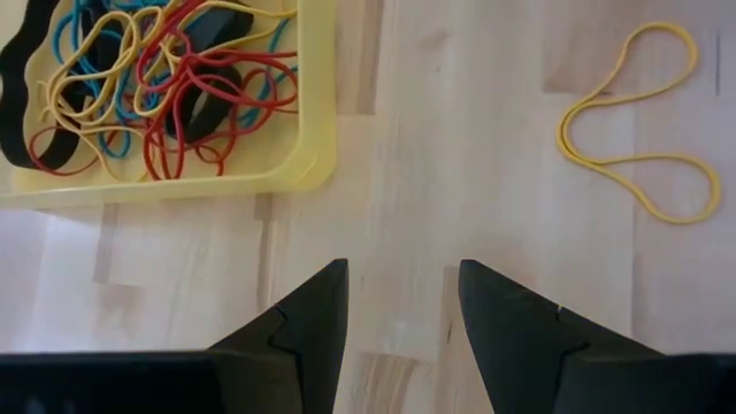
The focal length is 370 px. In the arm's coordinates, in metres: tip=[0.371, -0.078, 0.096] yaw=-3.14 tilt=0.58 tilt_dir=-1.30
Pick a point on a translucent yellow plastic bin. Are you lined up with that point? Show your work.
Translucent yellow plastic bin: at (267, 156)
Going straight down, the gripper lands at: (420, 282)
Error right in the picture ~ -0.090 m
Error up in the picture ~ 0.074 m
Picture right, in the arm's axes = (cos(yaw), sin(yaw)) = (cos(-3.14), sin(-3.14)) = (-1.000, -0.002)
Picture up, in the arm's axes = (-sin(yaw), cos(yaw)) = (0.002, -1.000)
Move = error right * picture right + error up * picture up = -0.090 * (-1.000, -0.002) + 0.074 * (0.002, -1.000) = (0.090, -0.074) m
Goal = tip + move = (0.371, -0.078) + (0.090, -0.074) = (0.461, -0.152) m
Distance to move = sqrt(0.090**2 + (-0.074)**2) = 0.117 m
Lined up (within 0.02 m)? 0.117 >= 0.02, so no
